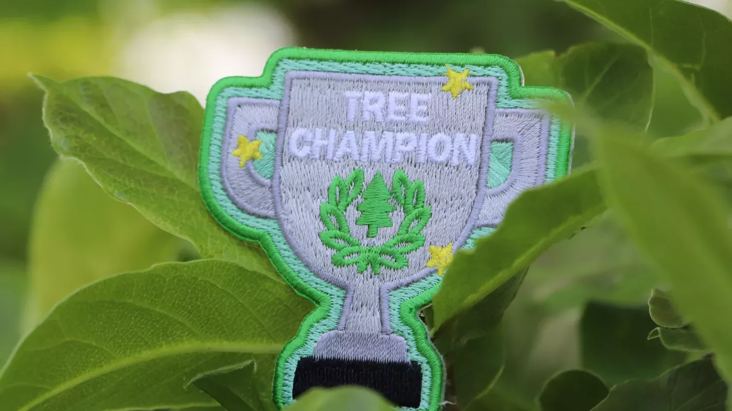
The camera depth at the trophy-shaped patch at (373, 194) is 16.5 centimetres.
The real-world distance between the trophy-shaped patch at (373, 194) and the green leaf at (142, 155) is approximately 4.8 centimetres.
The camera is separated from the surface at (312, 147) by 16.7 centimetres.
The depth of the green leaf at (142, 155) is 17.1 centimetres.
